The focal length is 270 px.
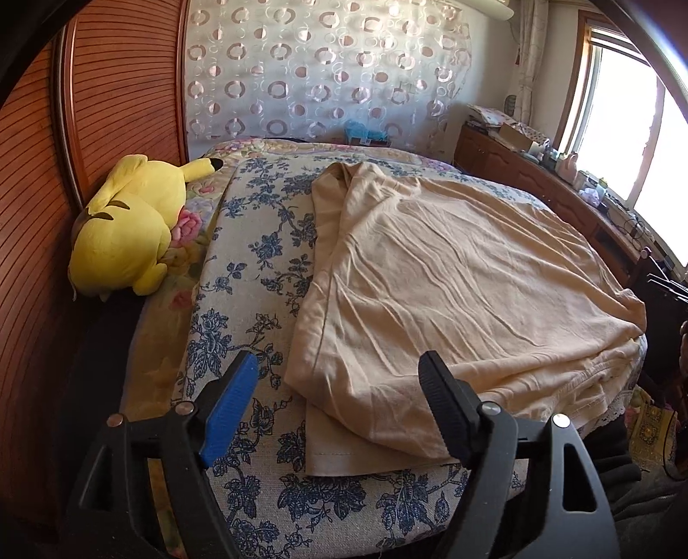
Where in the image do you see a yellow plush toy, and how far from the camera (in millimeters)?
(125, 231), 364 millimeters

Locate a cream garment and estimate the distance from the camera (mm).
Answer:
(451, 291), 197 mm

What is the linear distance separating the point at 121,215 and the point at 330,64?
1800mm

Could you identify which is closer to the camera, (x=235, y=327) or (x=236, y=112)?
(x=235, y=327)

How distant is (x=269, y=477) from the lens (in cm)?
10.3

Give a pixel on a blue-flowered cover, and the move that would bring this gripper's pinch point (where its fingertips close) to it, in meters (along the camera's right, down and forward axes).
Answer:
(257,258), offset (-0.064, -0.060, 0.076)

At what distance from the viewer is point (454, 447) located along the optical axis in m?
0.067

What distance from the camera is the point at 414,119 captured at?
1728 mm

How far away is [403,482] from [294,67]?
6.847ft

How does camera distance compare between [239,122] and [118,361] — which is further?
[239,122]

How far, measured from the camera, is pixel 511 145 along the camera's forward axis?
136.5 centimetres

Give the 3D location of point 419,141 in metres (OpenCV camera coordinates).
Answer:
(0.663, -1.213, 1.864)

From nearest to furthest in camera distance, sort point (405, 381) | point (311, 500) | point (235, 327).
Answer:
1. point (311, 500)
2. point (405, 381)
3. point (235, 327)

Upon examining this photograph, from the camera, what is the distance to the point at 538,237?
0.318m

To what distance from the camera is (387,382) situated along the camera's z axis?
0.136 meters

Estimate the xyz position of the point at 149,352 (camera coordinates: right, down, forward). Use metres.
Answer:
(-0.320, 0.107, 0.359)

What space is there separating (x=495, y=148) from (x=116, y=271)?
219.1 centimetres

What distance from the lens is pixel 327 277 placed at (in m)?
0.178

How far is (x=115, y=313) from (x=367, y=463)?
537mm

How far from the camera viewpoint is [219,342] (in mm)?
151
